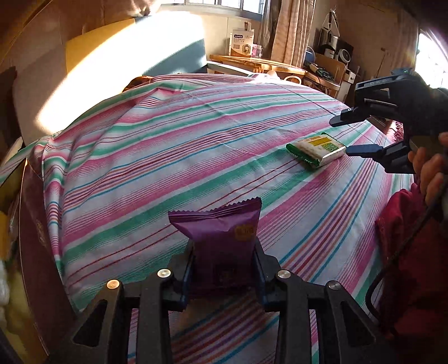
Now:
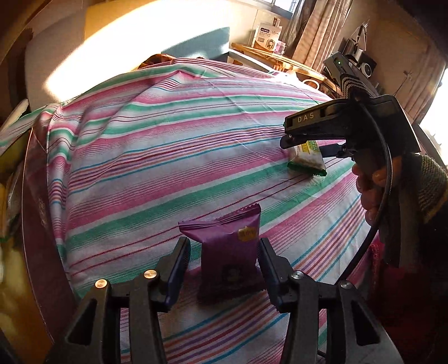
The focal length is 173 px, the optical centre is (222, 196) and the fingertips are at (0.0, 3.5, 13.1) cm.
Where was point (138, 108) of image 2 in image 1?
[122, 128]
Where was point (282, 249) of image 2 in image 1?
[277, 237]
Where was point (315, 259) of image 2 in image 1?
[316, 244]
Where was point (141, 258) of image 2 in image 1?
[130, 263]
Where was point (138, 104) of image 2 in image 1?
[122, 125]
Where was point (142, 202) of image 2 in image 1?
[130, 210]
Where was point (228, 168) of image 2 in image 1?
[210, 168]
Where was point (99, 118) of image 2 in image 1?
[87, 143]
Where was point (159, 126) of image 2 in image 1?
[142, 141]
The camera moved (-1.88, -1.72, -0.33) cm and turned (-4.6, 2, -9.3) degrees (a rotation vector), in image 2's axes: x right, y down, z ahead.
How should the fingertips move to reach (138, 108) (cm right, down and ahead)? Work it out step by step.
In image 1: (122, 128)
Lens distortion: large, but it mostly cancels out here
Without the rotation = (122, 128) rotated by (4.6, -2, 9.3) degrees = (124, 93)
Disparity in y = 93 - 108 = -15 px
Pixels from centre = 93 - 196 = -103 px
Depth = (focal length · move down - pixels from centre · move ahead) / disparity = (173 · (-1.72) - (-103) · (-0.33)) / (-15) = (-297.56 - 33.99) / (-15) = -331.55 / (-15) = 22.1 cm
Right of the camera ≈ -13.2 cm
Down from the camera ≈ -13.7 cm
From the fingertips = (right, down, depth) - fingertips = (-13.2, -13.7, 22.1) - (0.0, 3.5, 13.1) = (-13.2, -17.2, 9.0) cm
Is that point where the fingertips would close? no
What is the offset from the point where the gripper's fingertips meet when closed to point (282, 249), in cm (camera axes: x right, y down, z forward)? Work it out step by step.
In image 1: (277, 237)
Lens distortion: too large to triangulate
Depth ≈ 14.3 cm
Right of the camera ≈ 5.4 cm
Down from the camera ≈ 4.8 cm
From the fingertips = (right, down, depth) - fingertips = (5.4, 4.8, 14.3) - (0.0, 3.5, 13.1) = (5.4, 1.3, 1.2) cm
Is that point where the fingertips would close? no
